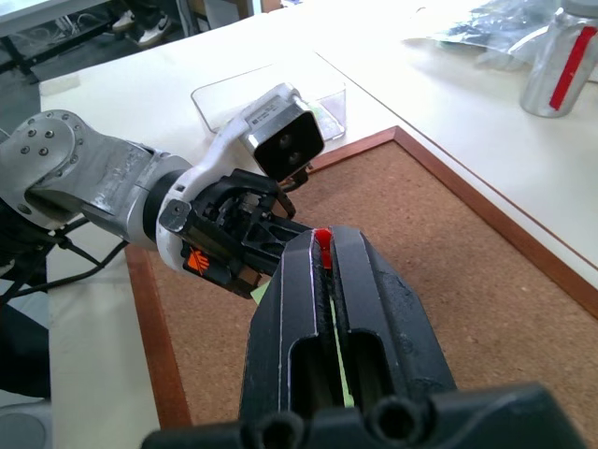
The point at (x=67, y=406) and the red pushpin at (x=321, y=237): distance?
=> 0.25 metres
Camera distance of the red pushpin at (x=321, y=237)?
=> 0.10 metres
please estimate depth for the point at (x=84, y=210)
=> 0.21 metres
Distance of the point at (x=465, y=363) from the lens?
=> 0.24 metres
Of the two, the point at (x=284, y=199) and the point at (x=478, y=270), which is closest to the camera?
=> the point at (x=284, y=199)
Distance from camera to the point at (x=67, y=406) minus distance to the point at (x=218, y=223): what is it?
=> 0.06 metres
Looking at this photo, what's the depth of the point at (x=21, y=238)?
=> 0.23 metres
